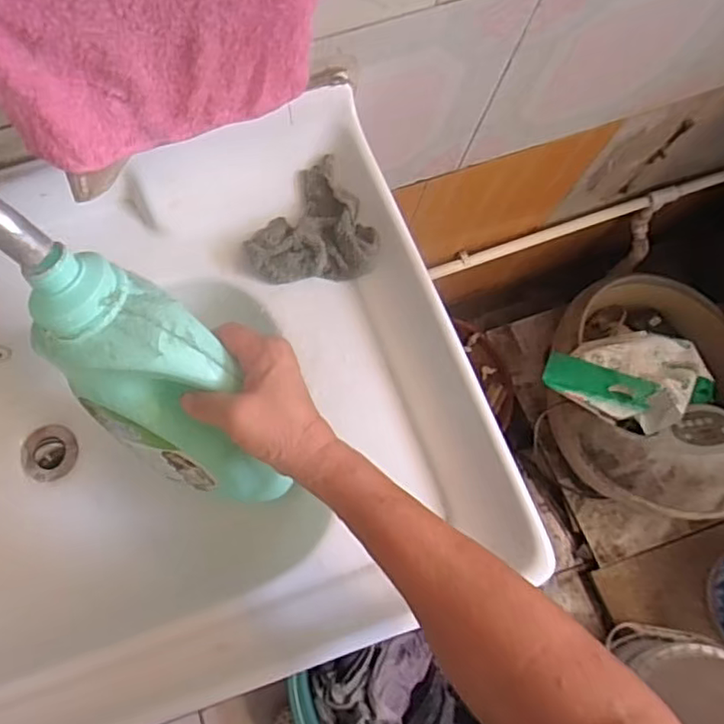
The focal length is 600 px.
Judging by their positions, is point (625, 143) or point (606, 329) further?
point (606, 329)

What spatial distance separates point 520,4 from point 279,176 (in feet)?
0.89

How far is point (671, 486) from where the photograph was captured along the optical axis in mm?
1155

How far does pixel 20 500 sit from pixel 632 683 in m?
0.56

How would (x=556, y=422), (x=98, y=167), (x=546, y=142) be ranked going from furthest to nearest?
(x=556, y=422) > (x=546, y=142) > (x=98, y=167)

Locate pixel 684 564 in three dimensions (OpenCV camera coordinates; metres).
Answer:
(0.641, 0.410, 1.354)

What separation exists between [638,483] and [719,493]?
0.449 feet

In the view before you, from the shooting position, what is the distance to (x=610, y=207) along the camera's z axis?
1.27m

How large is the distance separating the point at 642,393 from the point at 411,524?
91.7 centimetres

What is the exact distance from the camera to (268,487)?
48.9 cm

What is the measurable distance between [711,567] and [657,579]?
106mm

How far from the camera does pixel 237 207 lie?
0.56 metres

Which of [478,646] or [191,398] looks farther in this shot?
[191,398]

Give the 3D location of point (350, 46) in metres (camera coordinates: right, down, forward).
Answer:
(-0.013, -0.280, 0.531)

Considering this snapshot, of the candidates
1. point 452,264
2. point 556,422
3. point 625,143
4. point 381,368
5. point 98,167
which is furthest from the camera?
point 556,422

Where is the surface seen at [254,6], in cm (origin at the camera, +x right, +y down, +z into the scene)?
(-6.5, -21.0, 34.4)

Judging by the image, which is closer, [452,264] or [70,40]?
[70,40]

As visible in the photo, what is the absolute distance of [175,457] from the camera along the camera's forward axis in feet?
1.50

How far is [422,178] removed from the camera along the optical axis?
82.1cm

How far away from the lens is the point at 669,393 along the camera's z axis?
1.16 meters

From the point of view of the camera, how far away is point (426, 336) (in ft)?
1.72

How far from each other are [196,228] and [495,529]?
0.37 meters

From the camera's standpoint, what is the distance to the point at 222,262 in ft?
1.84
